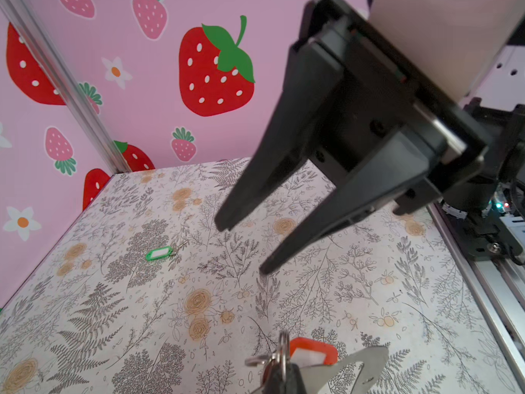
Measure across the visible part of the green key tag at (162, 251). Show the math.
True size ≈ 5.1 cm
Opposite edges: (145, 256), (173, 249)
Size in pixels = √((173 - 145)² + (256 - 249)²) = 29 px
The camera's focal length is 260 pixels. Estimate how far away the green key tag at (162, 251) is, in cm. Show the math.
Depth = focal length × true size / size in pixels = 260 × 5.1 / 29 = 45.7 cm
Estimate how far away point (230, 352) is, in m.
0.32
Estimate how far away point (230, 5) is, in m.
0.50
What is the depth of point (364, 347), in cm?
30.1
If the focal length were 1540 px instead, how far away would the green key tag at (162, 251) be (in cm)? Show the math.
Depth = focal length × true size / size in pixels = 1540 × 5.1 / 29 = 270.8 cm
